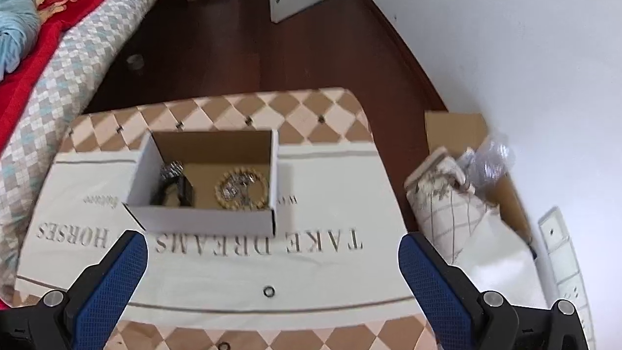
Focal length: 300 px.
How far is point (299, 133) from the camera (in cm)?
48.4
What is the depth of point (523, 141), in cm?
62.1
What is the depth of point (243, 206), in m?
0.397
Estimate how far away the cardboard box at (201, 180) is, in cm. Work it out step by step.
Real size ≈ 13.9 cm
Opposite edges: (200, 235), (202, 131)
Size in the image = √((202 - 200)² + (235 - 131)²) = 104 px
Distance = focal length · real size / size in the image = 300 · 13.9 / 104 = 40.1 cm
